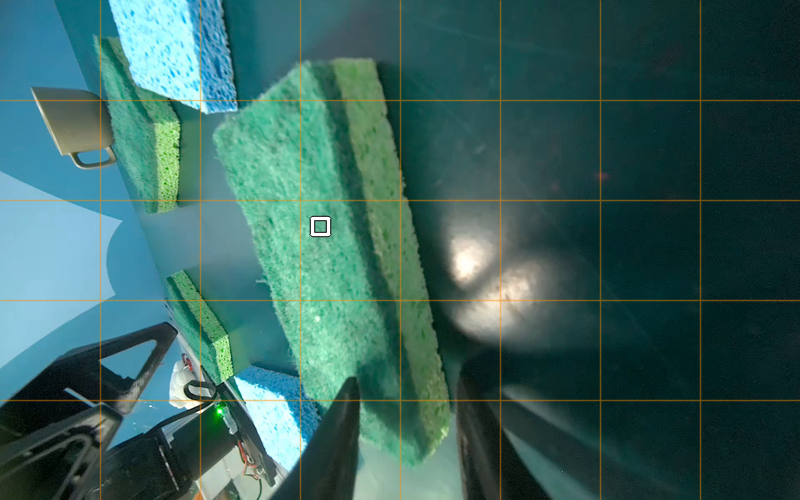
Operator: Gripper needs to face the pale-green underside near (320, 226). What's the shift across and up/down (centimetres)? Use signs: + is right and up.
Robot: (-2.3, 5.5)
